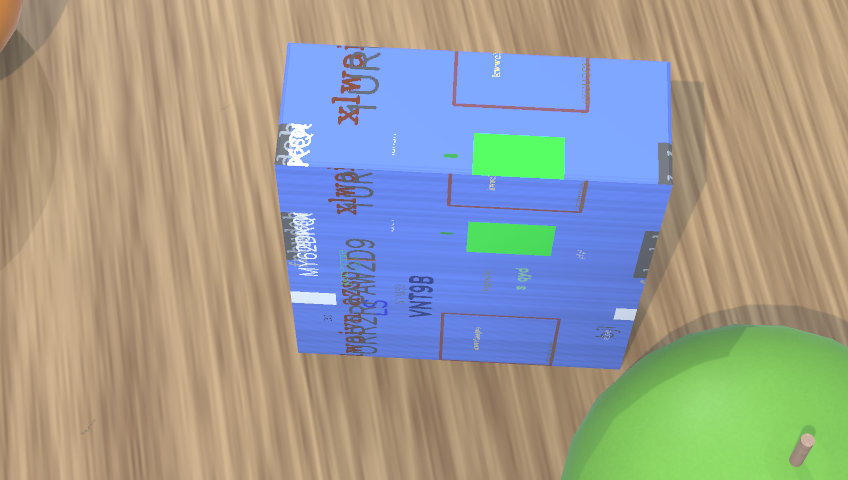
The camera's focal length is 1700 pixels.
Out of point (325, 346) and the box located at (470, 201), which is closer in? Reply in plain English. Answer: The box located at (470, 201) is closer.
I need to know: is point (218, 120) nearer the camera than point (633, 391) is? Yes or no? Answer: no
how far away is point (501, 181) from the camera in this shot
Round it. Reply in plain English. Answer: Somewhere near 33 cm.
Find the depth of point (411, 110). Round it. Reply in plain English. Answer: Estimated at 33 cm.
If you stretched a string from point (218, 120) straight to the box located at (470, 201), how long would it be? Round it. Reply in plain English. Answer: Estimated: 12 cm.
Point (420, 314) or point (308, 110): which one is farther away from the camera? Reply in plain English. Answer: I'd go with point (420, 314).
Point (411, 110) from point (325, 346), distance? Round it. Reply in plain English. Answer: Best guess: 9 cm.
